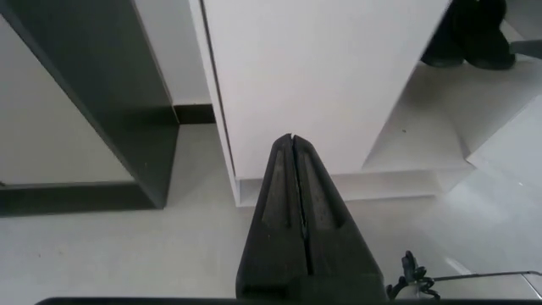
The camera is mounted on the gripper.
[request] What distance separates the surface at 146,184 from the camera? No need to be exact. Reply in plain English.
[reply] Its depth is about 54 centimetres.
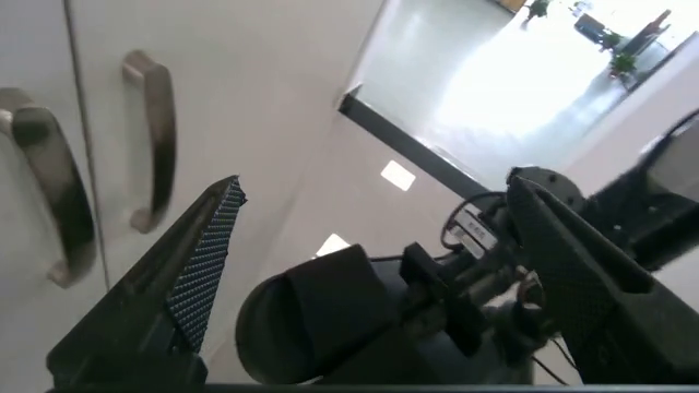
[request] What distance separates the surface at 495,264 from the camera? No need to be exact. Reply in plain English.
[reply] Its depth is about 31 centimetres.
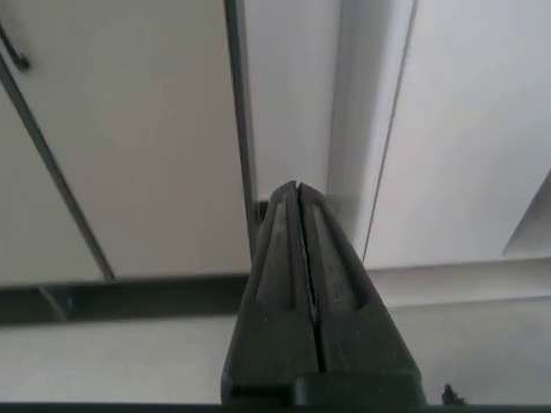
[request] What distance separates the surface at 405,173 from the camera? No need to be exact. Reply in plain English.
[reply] Its depth is about 52 centimetres.
